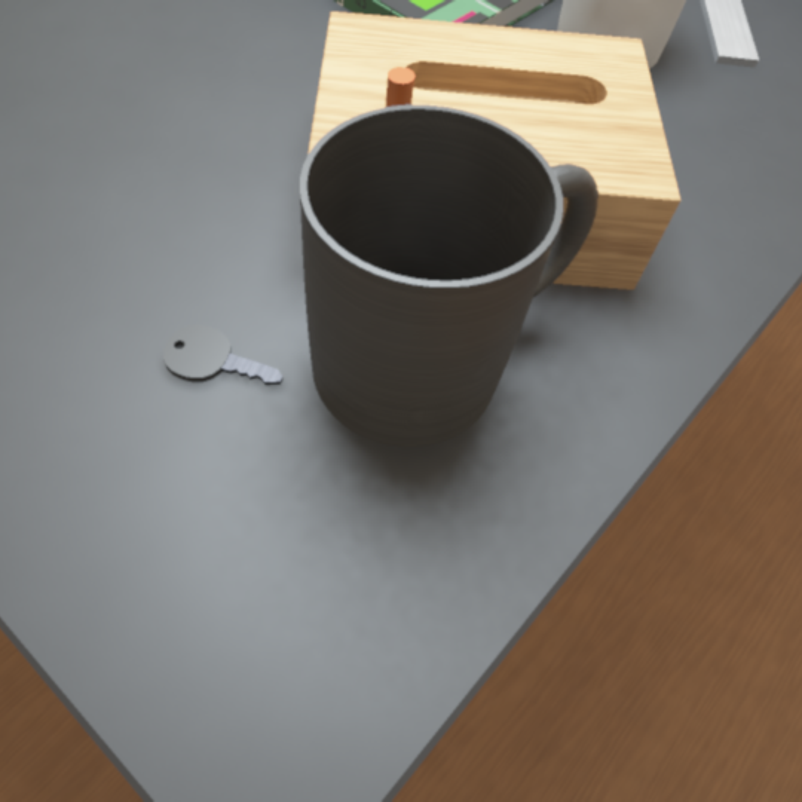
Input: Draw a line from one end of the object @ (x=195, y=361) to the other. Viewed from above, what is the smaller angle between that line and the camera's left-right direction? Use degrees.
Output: 18
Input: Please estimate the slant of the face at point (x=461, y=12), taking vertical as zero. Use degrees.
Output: 90
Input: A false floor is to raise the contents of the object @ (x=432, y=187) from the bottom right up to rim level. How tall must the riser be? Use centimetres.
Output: 8.0
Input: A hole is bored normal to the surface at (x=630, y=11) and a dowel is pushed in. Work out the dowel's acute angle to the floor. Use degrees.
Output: 1
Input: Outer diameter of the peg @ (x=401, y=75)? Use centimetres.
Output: 0.9
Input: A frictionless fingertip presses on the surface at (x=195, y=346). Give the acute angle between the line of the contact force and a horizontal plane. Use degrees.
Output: 90
